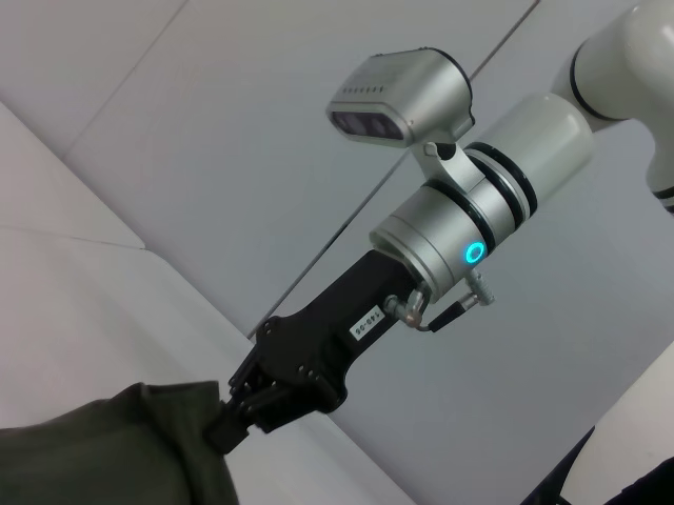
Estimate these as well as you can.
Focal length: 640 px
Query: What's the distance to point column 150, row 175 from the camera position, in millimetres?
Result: 896 millimetres
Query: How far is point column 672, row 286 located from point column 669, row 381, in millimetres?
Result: 1807 millimetres
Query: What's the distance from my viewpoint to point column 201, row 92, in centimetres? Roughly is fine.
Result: 88 centimetres
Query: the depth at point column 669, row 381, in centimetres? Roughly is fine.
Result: 231 centimetres
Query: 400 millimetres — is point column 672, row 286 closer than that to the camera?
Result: no
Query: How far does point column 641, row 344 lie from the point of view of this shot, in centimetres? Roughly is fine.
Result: 75 centimetres
